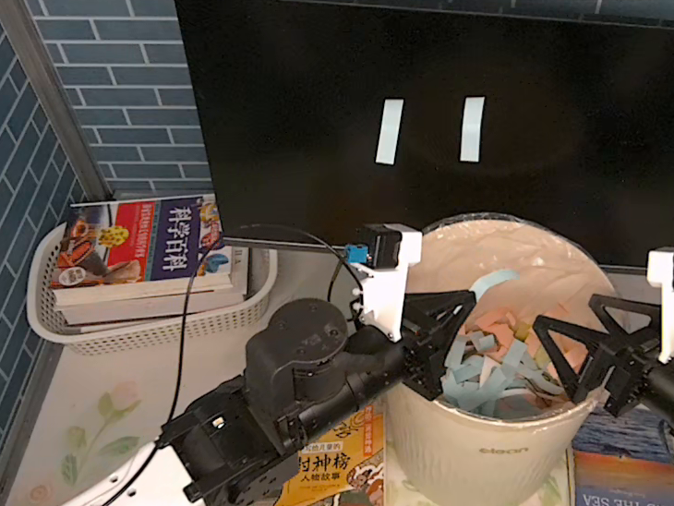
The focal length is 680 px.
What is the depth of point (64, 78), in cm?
107.6
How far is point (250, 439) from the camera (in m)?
0.499
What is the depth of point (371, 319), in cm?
58.7
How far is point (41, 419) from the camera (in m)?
0.953
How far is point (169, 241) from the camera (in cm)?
100.6
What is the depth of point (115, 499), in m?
0.457
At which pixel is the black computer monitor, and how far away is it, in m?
(400, 114), 0.734 m
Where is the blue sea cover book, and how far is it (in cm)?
(627, 504), 86.4 cm
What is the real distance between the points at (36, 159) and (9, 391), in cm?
35.4
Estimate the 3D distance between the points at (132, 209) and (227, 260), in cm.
19.3
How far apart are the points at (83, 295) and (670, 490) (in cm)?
83.5
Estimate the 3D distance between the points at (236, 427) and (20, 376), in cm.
68.4
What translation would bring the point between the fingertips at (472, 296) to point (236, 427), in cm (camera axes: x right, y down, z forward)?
-18.8, 8.8, -12.8
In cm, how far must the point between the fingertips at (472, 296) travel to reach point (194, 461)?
28.1
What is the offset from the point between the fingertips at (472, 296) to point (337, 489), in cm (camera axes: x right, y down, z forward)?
-14.7, 26.1, 23.6
